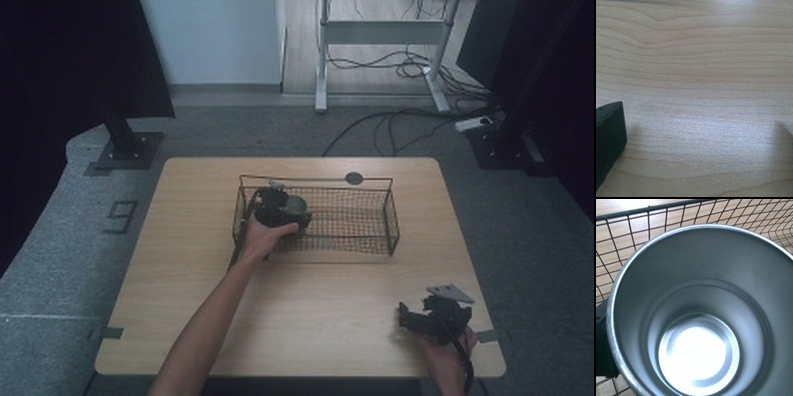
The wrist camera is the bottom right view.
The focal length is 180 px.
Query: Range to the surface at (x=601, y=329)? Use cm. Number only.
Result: 6.6
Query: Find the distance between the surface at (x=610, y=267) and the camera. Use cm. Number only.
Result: 18.1
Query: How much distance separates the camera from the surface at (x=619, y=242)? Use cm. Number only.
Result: 19.7
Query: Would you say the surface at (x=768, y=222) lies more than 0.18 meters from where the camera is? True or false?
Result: True.
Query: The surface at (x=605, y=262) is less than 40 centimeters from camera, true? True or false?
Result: True.
